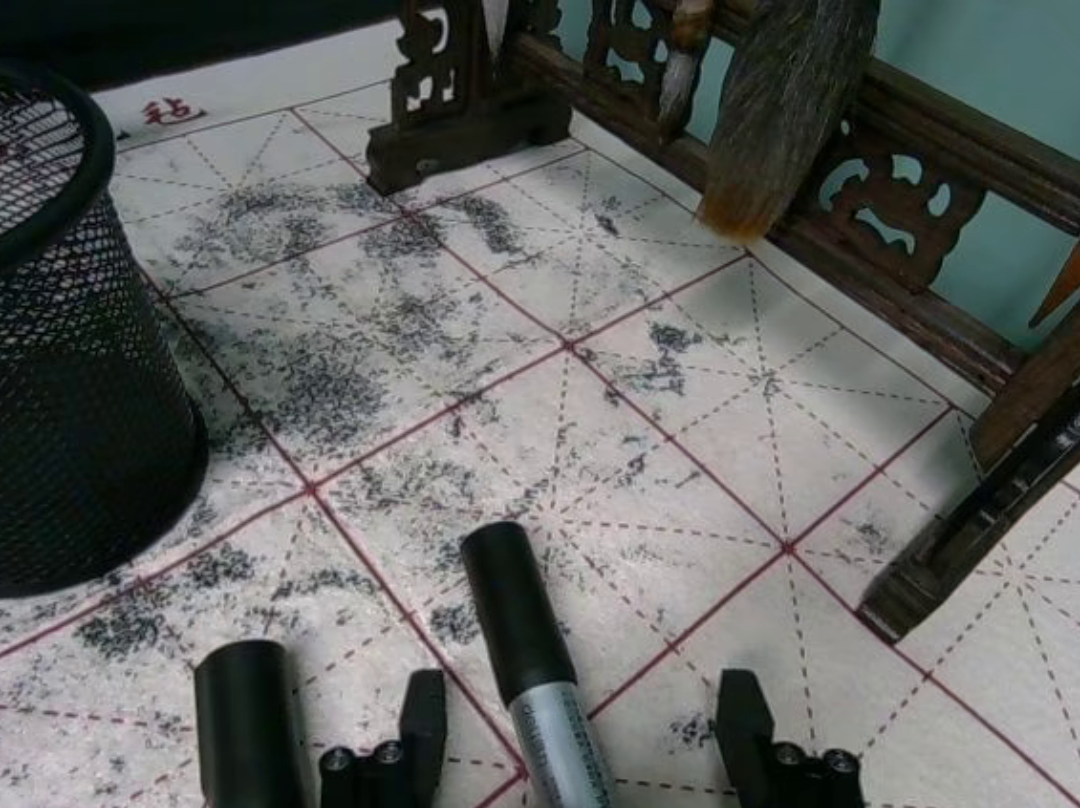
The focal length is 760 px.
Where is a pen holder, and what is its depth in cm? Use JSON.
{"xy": [35, 346], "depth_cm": 15.0}
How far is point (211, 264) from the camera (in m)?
0.279
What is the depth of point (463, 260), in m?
0.295
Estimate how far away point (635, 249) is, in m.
0.310
